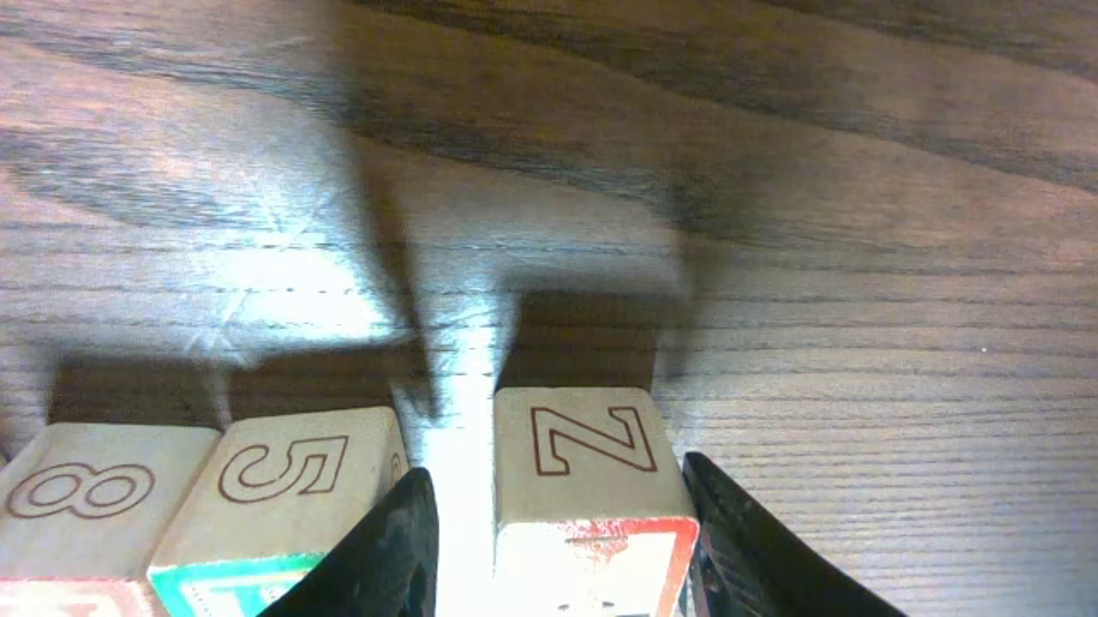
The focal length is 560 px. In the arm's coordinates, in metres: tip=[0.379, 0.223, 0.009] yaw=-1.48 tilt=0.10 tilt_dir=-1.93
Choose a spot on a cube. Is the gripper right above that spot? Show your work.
Cube: pixel (596, 523)
Where the gripper would land: (542, 509)
Offset right in the image ≈ 0.007 m
Offset up in the image ≈ 0.009 m (measured in the arm's xy plane; from this camera angle, the point appears below the landing spot)
Image right, in the arm's axes = (cos(yaw), sin(yaw)) = (cos(-1.48), sin(-1.48)) = (0.091, -0.996)
Image up, in the arm's axes = (-sin(yaw), cos(yaw)) = (0.996, 0.091)
Move = offset right * image right + offset up * image up = 0.007 * (0.091, -0.996) + 0.009 * (0.996, 0.091) = (0.010, -0.006) m
New position = tip + move = (0.379, 0.223) + (0.010, -0.006) = (0.389, 0.217) m
Distance to move = sqrt(0.010^2 + (-0.006)^2) = 0.012 m
Lined up (within 0.02 m)? 0.012 < 0.02, so yes
